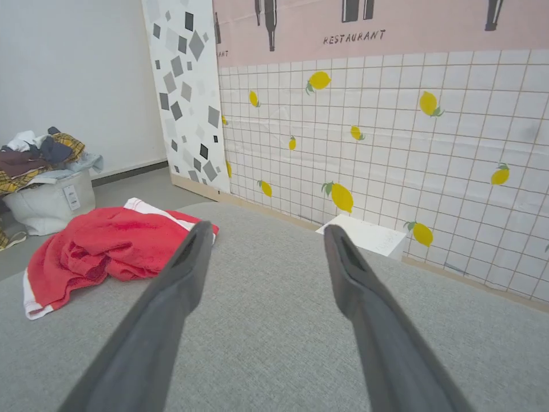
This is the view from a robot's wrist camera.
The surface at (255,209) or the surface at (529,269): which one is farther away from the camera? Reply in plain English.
Of the surface at (255,209) and the surface at (529,269), the more distant from the viewpoint is the surface at (255,209).
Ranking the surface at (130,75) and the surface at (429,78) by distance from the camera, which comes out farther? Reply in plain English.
Ranking the surface at (130,75) and the surface at (429,78) by depth, the farther comes out as the surface at (130,75).
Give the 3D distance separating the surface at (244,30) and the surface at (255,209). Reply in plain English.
The surface at (244,30) and the surface at (255,209) sit about 677 mm from each other.
